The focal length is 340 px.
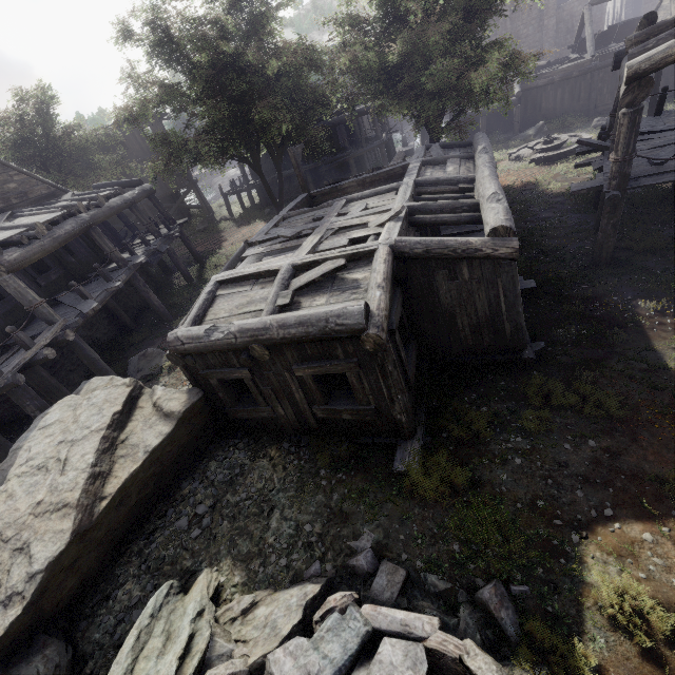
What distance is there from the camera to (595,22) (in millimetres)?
40375

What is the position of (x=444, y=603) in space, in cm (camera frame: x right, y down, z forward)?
(147, 365, 463)

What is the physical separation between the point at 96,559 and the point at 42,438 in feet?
9.65

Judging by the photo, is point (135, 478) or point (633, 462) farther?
point (135, 478)

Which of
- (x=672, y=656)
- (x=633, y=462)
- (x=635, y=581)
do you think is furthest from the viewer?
(x=633, y=462)

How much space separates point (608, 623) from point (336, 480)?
4.20 m

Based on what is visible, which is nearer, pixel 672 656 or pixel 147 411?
pixel 672 656

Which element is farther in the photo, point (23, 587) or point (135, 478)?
point (135, 478)

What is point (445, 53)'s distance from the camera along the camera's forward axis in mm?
14398

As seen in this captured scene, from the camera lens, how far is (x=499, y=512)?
5.22 meters

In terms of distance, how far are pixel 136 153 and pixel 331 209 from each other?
26.8 meters

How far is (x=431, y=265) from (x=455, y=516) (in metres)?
4.63

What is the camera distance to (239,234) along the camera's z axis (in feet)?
81.9

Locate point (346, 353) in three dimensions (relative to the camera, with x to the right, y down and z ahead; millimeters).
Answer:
(158, 288, 5949)

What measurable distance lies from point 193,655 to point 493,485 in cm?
500

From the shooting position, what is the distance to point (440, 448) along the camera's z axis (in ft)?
21.5

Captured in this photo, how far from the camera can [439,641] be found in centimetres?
391

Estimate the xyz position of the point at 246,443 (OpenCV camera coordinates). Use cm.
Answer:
(-218, 253, 805)

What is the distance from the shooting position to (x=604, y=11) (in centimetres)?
3953

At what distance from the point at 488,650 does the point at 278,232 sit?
1001 cm

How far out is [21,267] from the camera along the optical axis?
9836 mm

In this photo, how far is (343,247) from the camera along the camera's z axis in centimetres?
794

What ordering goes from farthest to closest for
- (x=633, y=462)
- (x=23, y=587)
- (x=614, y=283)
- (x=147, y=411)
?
(x=614, y=283) → (x=147, y=411) → (x=633, y=462) → (x=23, y=587)
